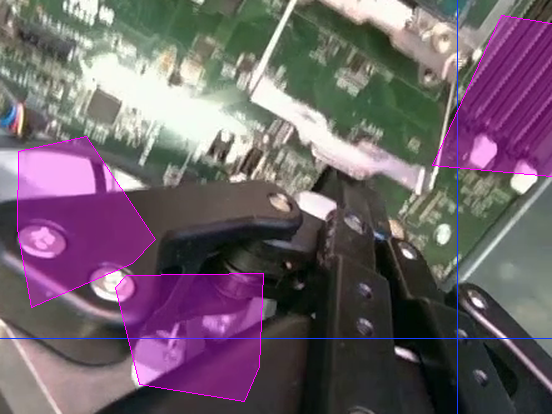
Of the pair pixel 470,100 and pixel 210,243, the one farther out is pixel 470,100.
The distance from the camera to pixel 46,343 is 7 cm.
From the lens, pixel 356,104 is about 19 cm away.
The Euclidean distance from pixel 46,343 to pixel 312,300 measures 5 cm.
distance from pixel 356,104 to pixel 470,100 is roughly 4 cm
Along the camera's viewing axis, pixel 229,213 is 10 cm out.
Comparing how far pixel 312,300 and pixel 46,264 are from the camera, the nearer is pixel 46,264.
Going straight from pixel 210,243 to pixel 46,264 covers 3 cm.
